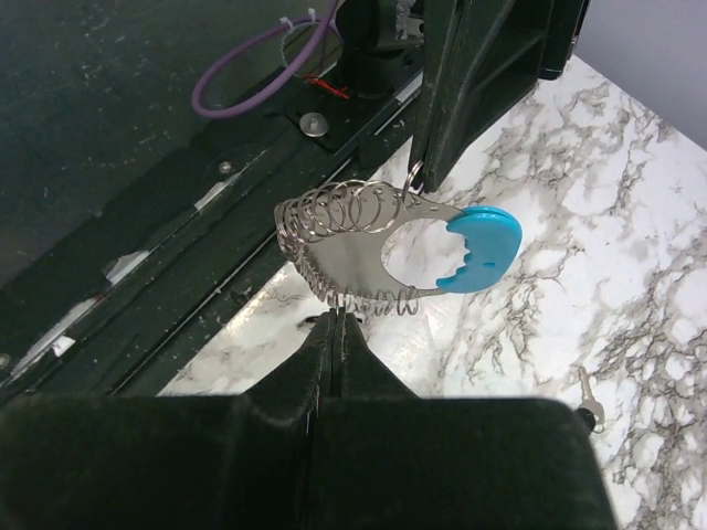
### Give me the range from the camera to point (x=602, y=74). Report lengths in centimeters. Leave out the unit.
57.6

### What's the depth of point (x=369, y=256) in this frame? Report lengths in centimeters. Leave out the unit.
20.9

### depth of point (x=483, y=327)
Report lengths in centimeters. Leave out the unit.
40.9

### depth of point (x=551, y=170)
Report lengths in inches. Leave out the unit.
19.3

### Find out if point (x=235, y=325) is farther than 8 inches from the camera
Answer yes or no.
Yes

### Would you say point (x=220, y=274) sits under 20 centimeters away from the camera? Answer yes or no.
No

